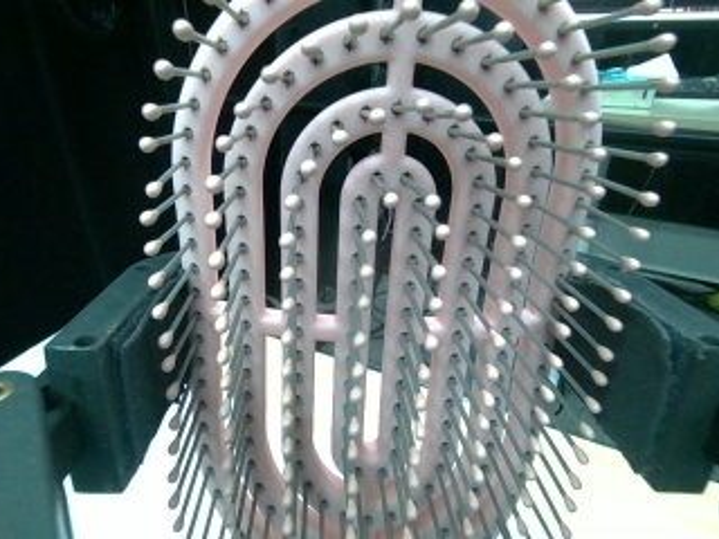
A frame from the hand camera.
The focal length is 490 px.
Q: does the camera sit more than 600 mm from point 25,95
A: Yes
Q: quick q: point 688,452 under 170 mm from the cam?
A: Yes
Q: Which is the closer of the two, point 90,270 or point 10,178?
A: Point 10,178
Q: What's the depth of point 84,409 in this frame? A rough figure will do.
A: Roughly 66 mm
Q: Point 84,409 and point 10,178: distance? A rough figure will do.
A: Roughly 1242 mm
Q: Roughly how far is point 90,270 from point 25,95 in the actual scene? A rough figure will do.
A: Roughly 482 mm
